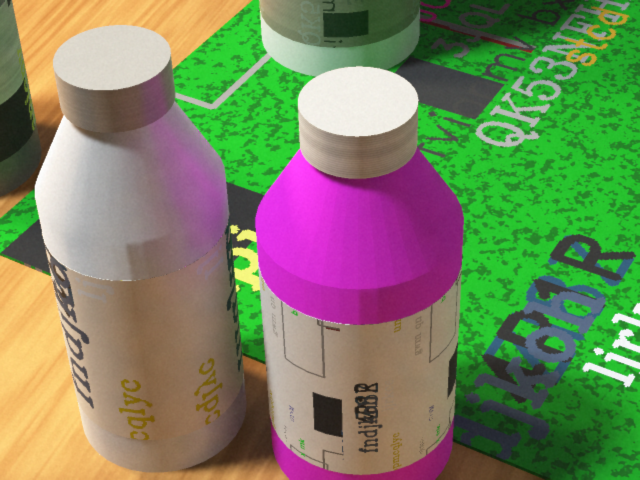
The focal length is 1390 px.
Need the farther of the bottle at x=141, y=257 and the surface at x=316, y=62 from the camera. Tell me briefly. Answer: The surface at x=316, y=62.
Camera distance of the surface at x=383, y=84 (centimeters)? Tell me briefly. Answer: Somewhere near 35.2 cm.
Along the viewing direction, how far away is the surface at x=336, y=135 (centimeters)? Tell me briefly. Answer: Depth: 33.6 cm.
The surface at x=573, y=269 and the surface at x=33, y=77: which of them is farther from the lens? Answer in a sentence. Answer: The surface at x=33, y=77, it's more distant.
How far does the camera sit from the surface at x=607, y=264 (centimeters)? Tell me briefly. Answer: Roughly 48.5 cm from the viewpoint.
Tell me the distance from the viewpoint to the surface at x=593, y=348. Report lengths in centimeters. Answer in a sentence. Answer: The camera is 45.4 cm from the surface at x=593, y=348.
